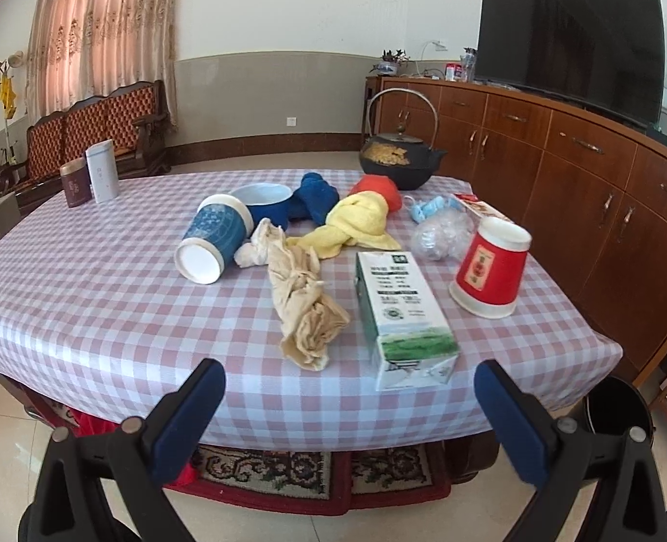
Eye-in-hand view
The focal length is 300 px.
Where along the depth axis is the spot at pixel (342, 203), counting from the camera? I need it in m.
0.351 m
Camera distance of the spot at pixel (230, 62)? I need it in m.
1.967 m
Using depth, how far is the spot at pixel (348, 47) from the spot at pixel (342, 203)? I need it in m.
2.642 m
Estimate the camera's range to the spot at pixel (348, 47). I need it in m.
2.135 m
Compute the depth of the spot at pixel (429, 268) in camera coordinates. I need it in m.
0.323 m
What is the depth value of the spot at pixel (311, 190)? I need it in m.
0.398 m
